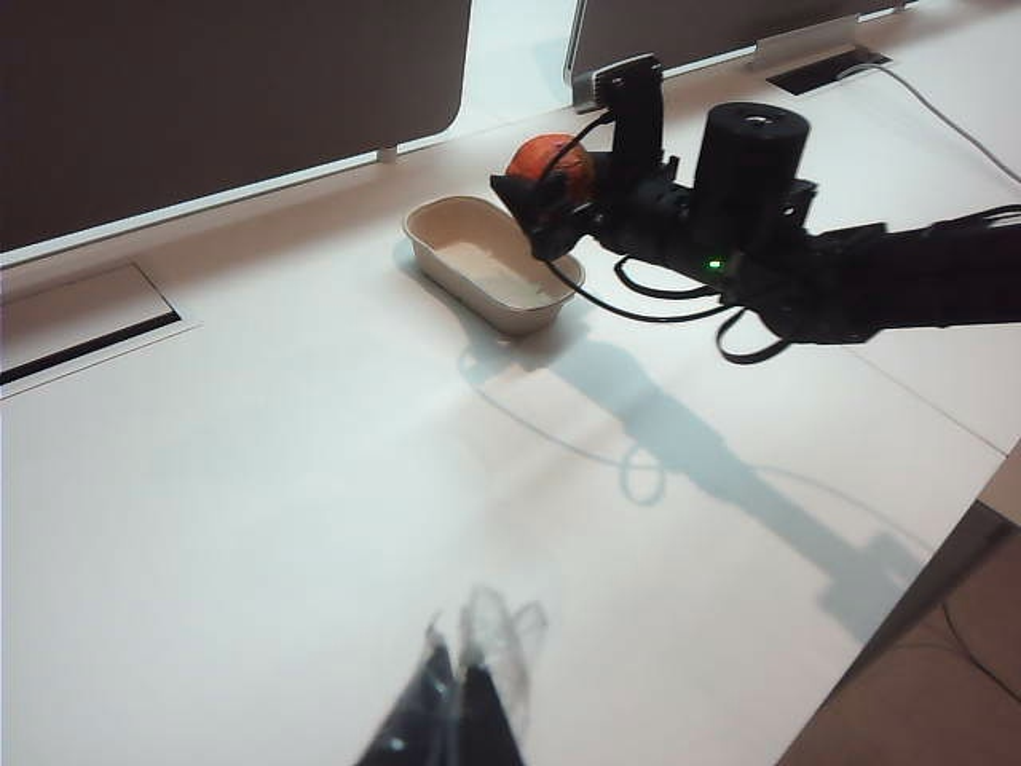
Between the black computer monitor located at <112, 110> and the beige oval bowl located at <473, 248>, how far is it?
341 millimetres
